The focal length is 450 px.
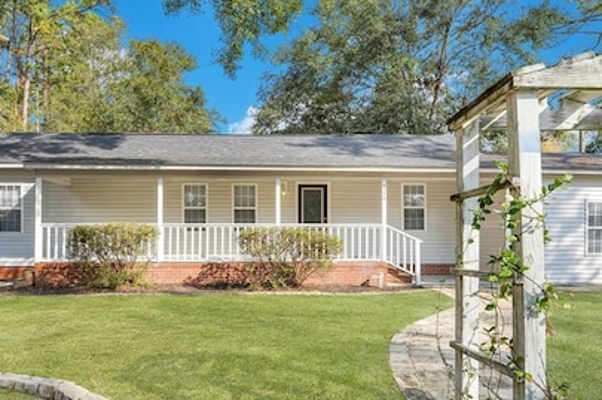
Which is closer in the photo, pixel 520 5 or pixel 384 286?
pixel 384 286

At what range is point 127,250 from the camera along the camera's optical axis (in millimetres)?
9920

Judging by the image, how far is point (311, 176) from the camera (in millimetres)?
12671

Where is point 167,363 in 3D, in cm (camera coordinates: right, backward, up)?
(-136, -435, -166)

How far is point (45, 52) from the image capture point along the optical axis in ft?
75.1

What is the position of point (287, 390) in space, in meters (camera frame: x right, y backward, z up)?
(-0.12, -3.68, -1.62)

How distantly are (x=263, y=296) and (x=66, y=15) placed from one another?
1810cm

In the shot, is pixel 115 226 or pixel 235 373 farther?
pixel 115 226

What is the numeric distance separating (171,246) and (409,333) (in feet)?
23.1

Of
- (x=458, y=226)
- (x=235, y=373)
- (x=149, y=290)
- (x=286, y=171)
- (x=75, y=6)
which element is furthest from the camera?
(x=75, y=6)

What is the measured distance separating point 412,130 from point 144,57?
1614 cm

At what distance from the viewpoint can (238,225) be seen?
36.0 feet

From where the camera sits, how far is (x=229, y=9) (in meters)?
9.81

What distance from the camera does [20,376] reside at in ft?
12.8

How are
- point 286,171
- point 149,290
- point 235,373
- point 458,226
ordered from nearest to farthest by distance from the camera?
point 458,226, point 235,373, point 149,290, point 286,171

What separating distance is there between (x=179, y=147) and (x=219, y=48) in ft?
11.5

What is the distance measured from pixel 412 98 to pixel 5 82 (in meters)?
20.2

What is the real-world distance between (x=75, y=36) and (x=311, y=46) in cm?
1236

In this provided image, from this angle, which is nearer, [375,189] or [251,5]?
[251,5]

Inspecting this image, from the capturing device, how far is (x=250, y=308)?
7.53 metres

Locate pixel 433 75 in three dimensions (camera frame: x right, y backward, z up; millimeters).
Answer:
(6754, -23863, 6379)

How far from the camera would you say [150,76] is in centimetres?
2591

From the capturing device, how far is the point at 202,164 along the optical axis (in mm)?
11387
